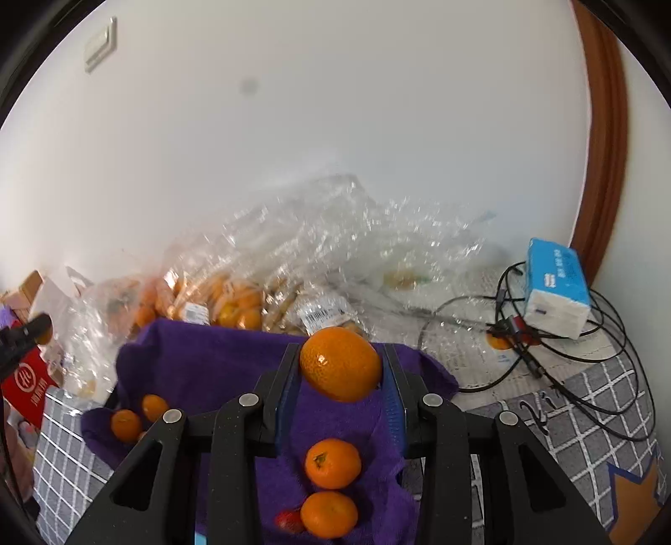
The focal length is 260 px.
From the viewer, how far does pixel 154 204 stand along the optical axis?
0.326m

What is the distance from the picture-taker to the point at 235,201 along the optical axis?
325 mm

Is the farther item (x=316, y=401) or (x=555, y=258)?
(x=555, y=258)

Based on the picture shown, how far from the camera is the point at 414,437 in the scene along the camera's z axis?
0.214 ft

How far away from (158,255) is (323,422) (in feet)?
1.309

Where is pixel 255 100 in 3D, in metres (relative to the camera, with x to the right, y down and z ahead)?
(-0.106, -0.229, 0.248)

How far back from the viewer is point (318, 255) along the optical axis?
0.303 m

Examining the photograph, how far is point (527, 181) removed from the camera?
0.945 feet

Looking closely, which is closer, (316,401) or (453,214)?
(316,401)

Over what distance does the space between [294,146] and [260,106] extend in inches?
2.88

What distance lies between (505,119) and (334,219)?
0.907ft

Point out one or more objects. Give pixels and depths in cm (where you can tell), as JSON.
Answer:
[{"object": "checked cloth", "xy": [608, 390]}, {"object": "towel", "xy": [218, 361], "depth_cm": 26.8}, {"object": "small fruit", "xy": [289, 521]}, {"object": "box", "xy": [556, 294], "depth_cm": 21.8}]

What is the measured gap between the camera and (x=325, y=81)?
237mm

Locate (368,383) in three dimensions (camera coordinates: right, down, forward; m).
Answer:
(0.011, 0.041, 0.101)

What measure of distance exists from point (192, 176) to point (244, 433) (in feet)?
1.199

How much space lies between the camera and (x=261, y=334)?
260mm

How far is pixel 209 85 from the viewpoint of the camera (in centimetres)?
22.8

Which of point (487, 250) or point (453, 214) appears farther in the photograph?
point (487, 250)
